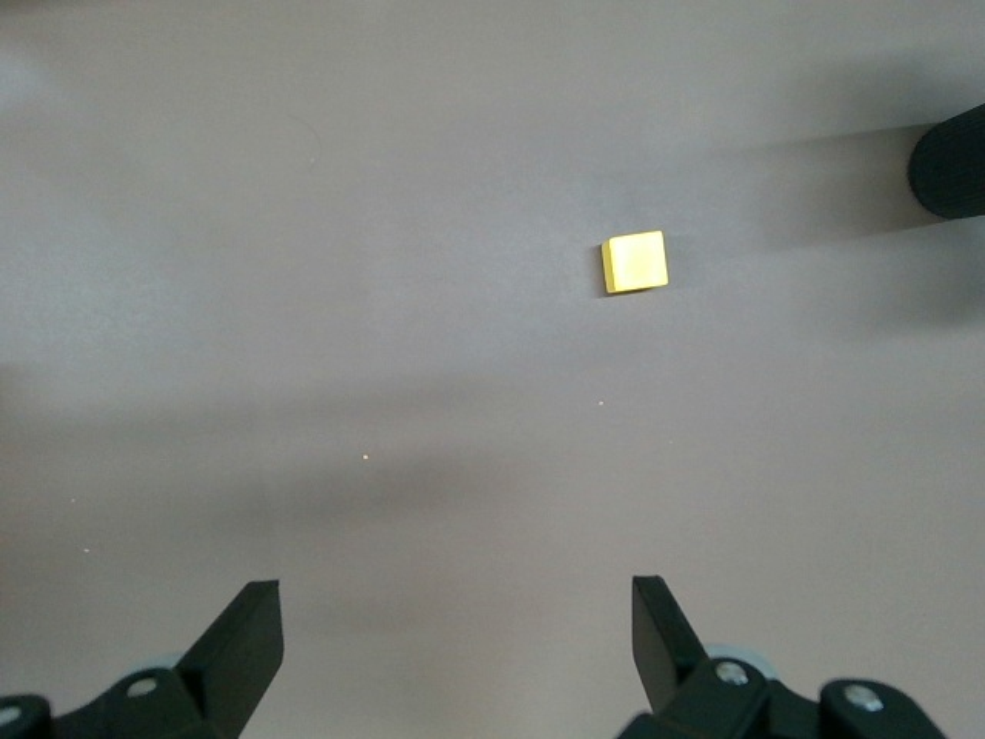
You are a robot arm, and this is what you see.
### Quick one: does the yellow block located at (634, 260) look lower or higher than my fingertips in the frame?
higher

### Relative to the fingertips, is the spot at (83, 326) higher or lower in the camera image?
higher

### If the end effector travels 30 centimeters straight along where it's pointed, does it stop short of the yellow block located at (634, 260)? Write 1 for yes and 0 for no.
1

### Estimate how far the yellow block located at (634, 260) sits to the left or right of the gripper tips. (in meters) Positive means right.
0.141

